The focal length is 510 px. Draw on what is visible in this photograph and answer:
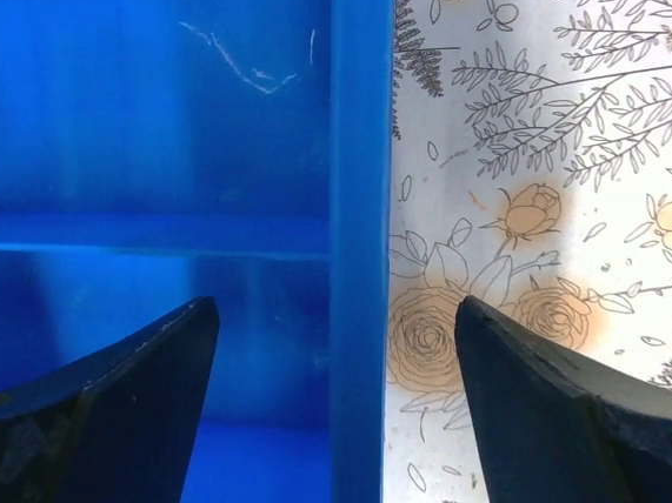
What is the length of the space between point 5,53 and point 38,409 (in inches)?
6.70

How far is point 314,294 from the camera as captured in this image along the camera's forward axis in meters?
0.184

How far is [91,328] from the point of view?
0.659ft

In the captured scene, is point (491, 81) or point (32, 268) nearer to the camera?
point (491, 81)

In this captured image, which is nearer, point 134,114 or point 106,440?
point 106,440

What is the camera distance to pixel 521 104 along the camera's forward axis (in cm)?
16.5

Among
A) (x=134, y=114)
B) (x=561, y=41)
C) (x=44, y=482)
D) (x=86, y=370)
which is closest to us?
(x=44, y=482)

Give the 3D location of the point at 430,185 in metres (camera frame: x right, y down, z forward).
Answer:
(0.032, -0.023, 0.175)

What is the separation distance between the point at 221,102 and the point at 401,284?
90mm

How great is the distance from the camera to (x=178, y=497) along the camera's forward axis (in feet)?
0.381

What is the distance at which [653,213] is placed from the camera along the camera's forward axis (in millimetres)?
165

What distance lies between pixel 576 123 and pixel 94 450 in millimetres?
161

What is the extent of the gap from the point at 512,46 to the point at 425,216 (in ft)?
0.203

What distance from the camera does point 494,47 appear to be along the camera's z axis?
16.3cm

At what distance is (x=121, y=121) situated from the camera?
0.182 metres

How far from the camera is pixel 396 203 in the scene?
7.00 inches

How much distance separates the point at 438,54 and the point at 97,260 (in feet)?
0.477

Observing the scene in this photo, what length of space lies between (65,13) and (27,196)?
6.9 cm

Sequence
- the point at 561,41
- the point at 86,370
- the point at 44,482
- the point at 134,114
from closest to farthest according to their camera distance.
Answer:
the point at 44,482, the point at 86,370, the point at 561,41, the point at 134,114

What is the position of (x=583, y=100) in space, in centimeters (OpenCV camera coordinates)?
(8.0, -4.9, 16.2)

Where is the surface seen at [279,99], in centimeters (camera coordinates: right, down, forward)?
(-1.9, -5.2, 17.2)

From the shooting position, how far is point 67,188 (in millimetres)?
190
